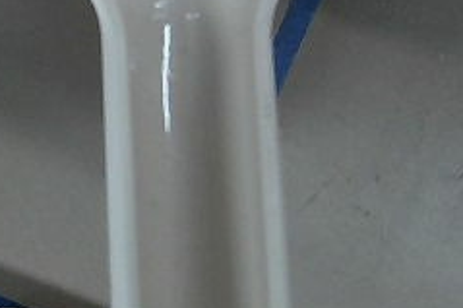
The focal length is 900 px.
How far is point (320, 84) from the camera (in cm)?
34.3
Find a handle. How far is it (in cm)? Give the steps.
Position in the image: (194, 196)
Opposite edges: (112, 298), (284, 288)
Size in the image = √((284 - 112)² + (298 - 288)²) = 172 px
Real size ≈ 2.8 cm
Depth = focal length × real size / size in the image = 900 × 2.8 / 172 = 14.7 cm
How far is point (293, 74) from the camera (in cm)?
34.3
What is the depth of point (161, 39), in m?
0.162
